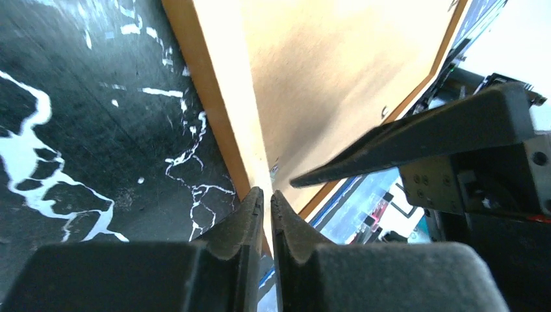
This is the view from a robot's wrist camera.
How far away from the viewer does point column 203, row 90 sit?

roughly 4.5 in

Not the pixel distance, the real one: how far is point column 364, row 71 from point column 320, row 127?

roughly 2.2 in

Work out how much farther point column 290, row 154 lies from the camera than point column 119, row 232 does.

roughly 2.7 in

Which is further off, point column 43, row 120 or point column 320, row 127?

point column 320, row 127

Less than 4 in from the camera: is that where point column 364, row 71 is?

no

